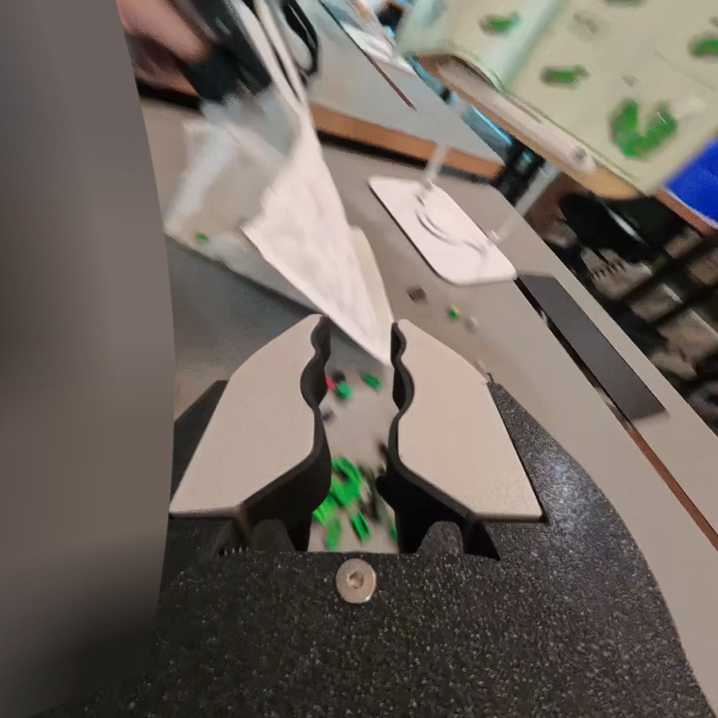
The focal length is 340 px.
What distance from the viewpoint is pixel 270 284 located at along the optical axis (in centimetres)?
24.1

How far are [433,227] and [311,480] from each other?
0.474 metres

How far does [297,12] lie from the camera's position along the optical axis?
1.525 ft

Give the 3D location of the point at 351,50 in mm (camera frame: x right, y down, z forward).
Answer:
(-20, -729, 774)

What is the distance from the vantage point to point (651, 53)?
0.993 feet

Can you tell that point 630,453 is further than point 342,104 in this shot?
No

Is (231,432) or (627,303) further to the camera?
(627,303)

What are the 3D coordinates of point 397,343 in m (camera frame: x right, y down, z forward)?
(0.013, -0.006, 0.113)

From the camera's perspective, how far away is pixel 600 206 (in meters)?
1.957

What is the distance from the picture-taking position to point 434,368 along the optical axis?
0.099 metres

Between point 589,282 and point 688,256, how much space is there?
1.825 ft

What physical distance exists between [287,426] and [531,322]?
0.441m

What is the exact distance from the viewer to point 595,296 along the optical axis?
1869 mm

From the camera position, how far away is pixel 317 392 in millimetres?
100

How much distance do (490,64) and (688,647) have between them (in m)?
0.532

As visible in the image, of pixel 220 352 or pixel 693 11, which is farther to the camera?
pixel 693 11

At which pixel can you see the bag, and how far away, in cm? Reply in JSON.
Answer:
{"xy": [318, 249], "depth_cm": 22.4}

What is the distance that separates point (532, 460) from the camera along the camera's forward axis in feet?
0.239
